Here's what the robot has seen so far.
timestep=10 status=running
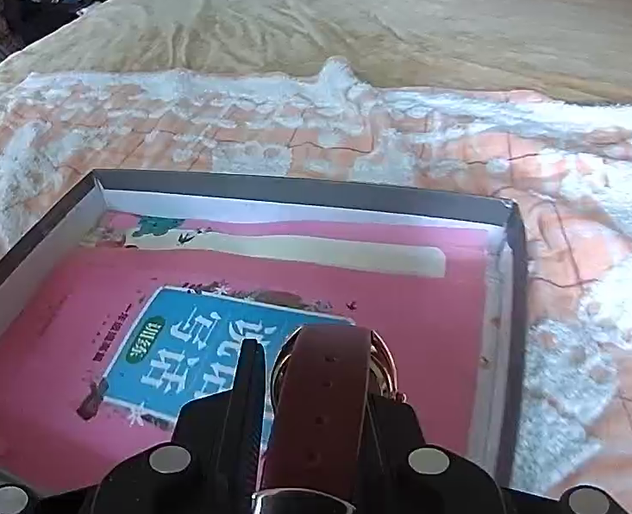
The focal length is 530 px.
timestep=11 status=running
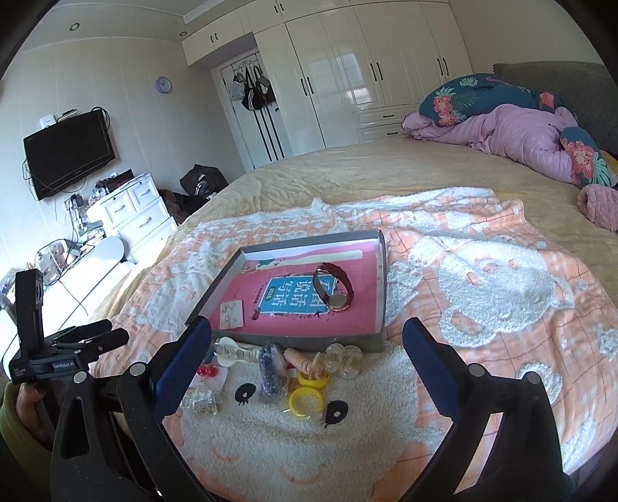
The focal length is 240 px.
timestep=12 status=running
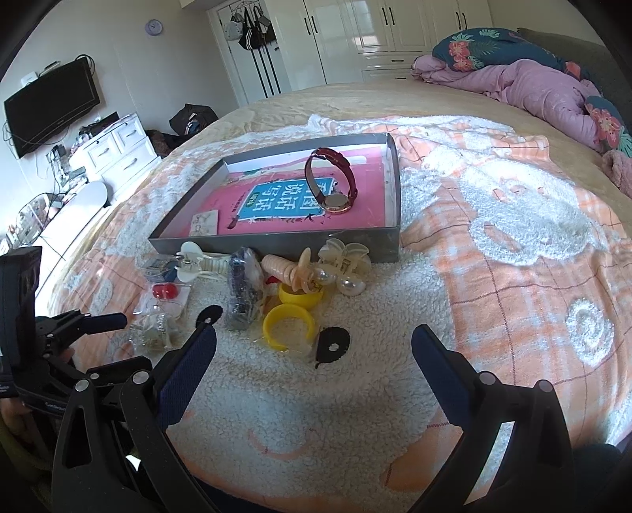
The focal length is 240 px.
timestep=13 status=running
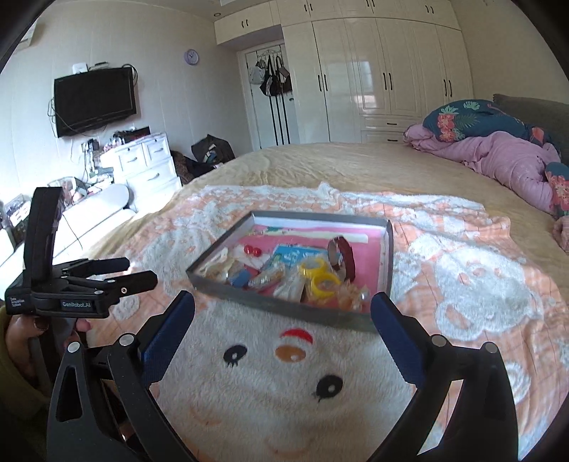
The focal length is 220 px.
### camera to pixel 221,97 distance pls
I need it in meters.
about 2.575 meters

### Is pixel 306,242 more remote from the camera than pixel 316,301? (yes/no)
yes

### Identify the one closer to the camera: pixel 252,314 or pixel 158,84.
pixel 252,314

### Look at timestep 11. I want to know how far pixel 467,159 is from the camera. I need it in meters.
about 0.792 meters

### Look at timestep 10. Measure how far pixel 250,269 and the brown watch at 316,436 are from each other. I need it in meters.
about 0.241 meters

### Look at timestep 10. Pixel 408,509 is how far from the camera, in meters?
about 0.075 meters

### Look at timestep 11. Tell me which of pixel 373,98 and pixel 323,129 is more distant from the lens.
pixel 323,129

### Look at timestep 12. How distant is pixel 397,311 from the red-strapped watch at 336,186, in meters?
about 0.193 meters

